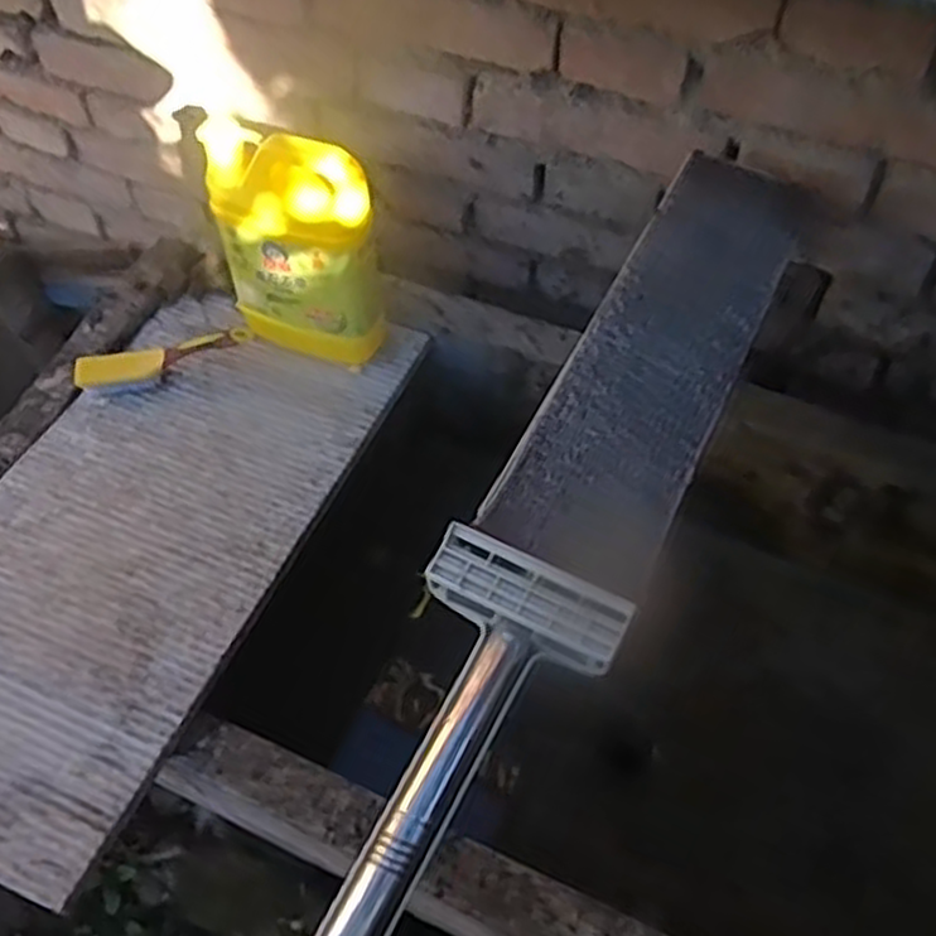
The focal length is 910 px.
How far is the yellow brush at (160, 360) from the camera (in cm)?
89.0
